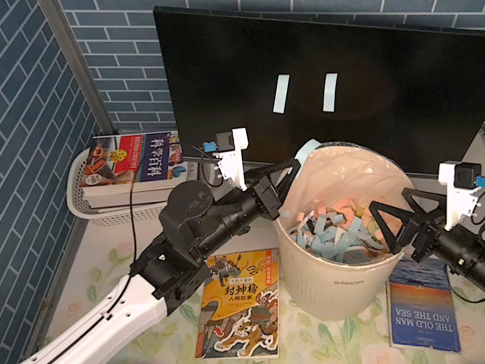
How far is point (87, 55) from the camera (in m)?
1.057
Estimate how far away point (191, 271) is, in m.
0.525
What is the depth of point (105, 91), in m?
1.151
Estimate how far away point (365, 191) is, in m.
0.864
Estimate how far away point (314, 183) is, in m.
0.838
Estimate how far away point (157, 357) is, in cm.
82.2
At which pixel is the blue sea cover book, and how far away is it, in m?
(421, 314), 0.864 m
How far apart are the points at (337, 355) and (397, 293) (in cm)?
18.9
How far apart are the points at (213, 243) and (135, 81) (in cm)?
72.7
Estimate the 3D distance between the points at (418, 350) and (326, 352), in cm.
19.0
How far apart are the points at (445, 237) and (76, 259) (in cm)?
83.9
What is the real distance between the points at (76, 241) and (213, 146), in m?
0.678
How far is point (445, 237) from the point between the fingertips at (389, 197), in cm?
10.9
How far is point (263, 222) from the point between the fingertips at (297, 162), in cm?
11.0
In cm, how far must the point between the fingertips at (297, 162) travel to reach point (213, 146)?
14.2
